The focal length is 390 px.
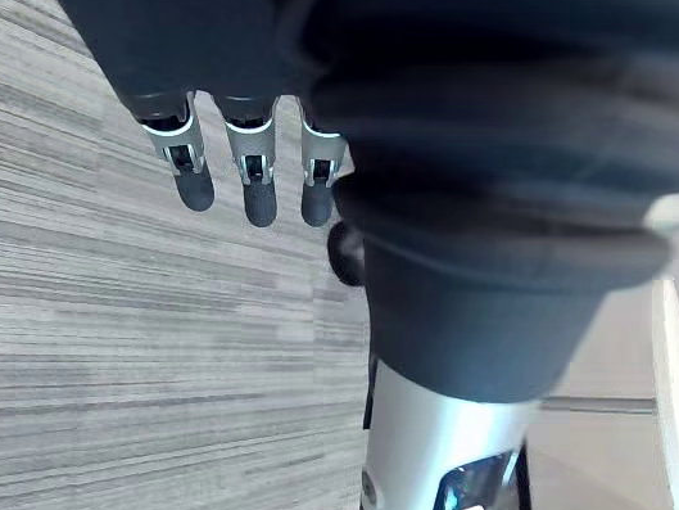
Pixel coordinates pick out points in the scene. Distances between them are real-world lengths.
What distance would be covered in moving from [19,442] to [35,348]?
0.346 ft

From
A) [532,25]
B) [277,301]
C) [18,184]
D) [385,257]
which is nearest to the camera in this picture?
[532,25]

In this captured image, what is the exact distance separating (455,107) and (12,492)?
23.64 inches

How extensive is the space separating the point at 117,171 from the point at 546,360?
0.603 metres

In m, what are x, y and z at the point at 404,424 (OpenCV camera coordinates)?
(0.014, 0.036, 0.082)

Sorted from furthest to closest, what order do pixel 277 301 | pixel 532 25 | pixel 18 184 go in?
pixel 277 301 → pixel 18 184 → pixel 532 25

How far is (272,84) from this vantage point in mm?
85

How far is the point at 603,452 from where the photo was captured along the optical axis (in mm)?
1331

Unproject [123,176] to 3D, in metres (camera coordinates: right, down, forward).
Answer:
(-0.306, -0.110, 0.549)

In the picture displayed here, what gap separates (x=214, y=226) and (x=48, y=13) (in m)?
0.344

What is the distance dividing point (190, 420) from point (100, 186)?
0.357 m

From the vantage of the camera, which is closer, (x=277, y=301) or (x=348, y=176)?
(x=348, y=176)

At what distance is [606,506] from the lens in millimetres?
1296

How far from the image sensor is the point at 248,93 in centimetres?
9.0

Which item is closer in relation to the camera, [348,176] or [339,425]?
[348,176]

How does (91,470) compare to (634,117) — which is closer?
(634,117)

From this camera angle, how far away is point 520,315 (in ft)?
0.207

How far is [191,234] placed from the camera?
23.91 inches

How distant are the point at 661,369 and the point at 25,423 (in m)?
1.084

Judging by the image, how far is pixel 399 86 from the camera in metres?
0.054

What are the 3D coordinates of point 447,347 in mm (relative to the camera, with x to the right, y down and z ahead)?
(19, 17, 69)

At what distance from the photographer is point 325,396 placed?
2.462ft

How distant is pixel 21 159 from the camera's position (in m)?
0.469
